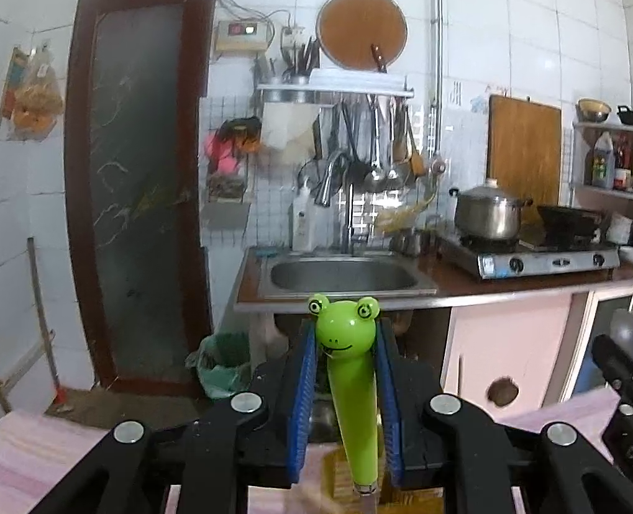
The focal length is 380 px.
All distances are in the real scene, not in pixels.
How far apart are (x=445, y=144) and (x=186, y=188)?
1.082 meters

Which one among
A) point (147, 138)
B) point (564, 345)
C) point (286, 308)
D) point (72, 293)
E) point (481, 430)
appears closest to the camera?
point (481, 430)

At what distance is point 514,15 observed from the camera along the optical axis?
137.0 cm

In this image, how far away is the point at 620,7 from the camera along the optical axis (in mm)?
1375

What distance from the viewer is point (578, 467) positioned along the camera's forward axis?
50 millimetres

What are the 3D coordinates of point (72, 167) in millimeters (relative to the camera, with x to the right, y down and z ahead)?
(-1054, -364, 1378)

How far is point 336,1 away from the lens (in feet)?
4.211

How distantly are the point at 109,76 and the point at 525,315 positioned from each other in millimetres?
1854

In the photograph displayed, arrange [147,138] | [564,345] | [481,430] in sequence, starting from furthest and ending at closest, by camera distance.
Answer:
1. [147,138]
2. [564,345]
3. [481,430]

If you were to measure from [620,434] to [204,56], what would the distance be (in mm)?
1593

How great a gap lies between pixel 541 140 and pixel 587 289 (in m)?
0.795

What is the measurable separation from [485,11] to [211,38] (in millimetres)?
1211

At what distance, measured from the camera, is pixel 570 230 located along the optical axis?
1248 millimetres

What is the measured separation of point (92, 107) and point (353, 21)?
113.7 cm

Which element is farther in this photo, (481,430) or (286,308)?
(286,308)

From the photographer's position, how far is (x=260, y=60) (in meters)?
1.311

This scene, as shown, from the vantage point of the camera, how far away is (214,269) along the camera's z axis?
1543 mm

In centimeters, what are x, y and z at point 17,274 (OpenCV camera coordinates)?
(-132.5, 9.5, 131.1)

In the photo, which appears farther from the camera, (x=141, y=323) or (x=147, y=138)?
(x=141, y=323)

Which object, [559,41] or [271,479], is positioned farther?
[559,41]

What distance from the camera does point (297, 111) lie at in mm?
1287

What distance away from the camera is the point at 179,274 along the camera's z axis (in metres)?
1.550

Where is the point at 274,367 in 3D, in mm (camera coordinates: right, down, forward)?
(-11, 29, 96)
